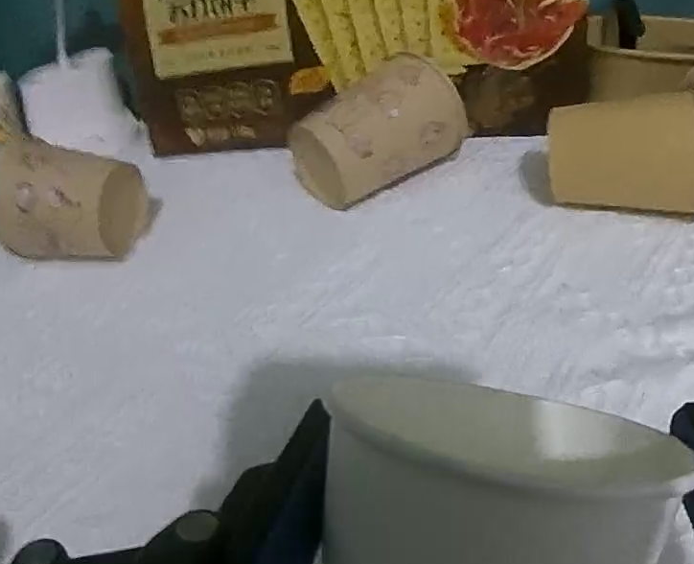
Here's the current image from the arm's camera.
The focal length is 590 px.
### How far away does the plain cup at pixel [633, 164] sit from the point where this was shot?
about 0.266 meters

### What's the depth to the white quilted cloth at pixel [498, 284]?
about 0.268 meters

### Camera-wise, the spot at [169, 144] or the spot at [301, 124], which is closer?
the spot at [301, 124]

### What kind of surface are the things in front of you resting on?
A white, slightly wrinkled surface

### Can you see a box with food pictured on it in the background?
Yes, there is a brown box with pictures of food on it at the back.

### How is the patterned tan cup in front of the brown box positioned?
Lying on its side

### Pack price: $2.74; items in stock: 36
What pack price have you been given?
The pack price is $2.74.

